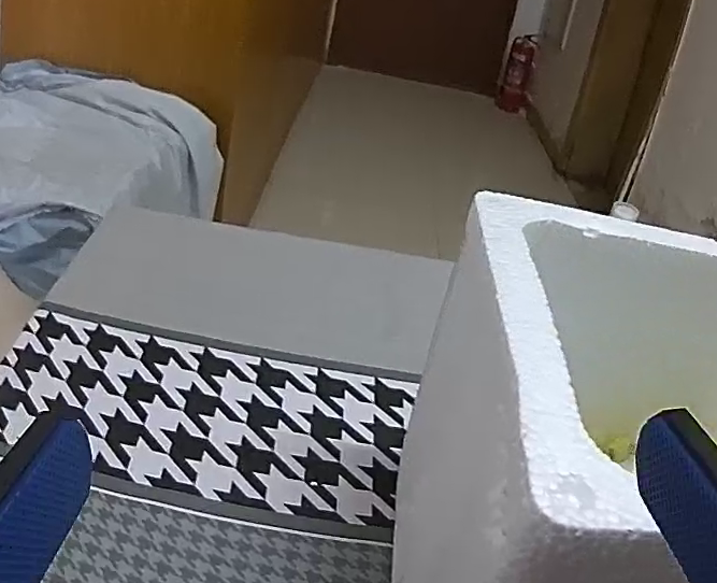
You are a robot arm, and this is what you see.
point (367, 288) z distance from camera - 0.497 m.
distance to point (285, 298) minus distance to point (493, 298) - 0.255 m.
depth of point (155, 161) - 1.160 m.
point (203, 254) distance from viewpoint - 0.495 m.
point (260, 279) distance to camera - 0.481 m.
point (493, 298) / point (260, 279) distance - 0.293 m.
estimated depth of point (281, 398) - 0.384 m.
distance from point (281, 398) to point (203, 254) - 0.160 m.
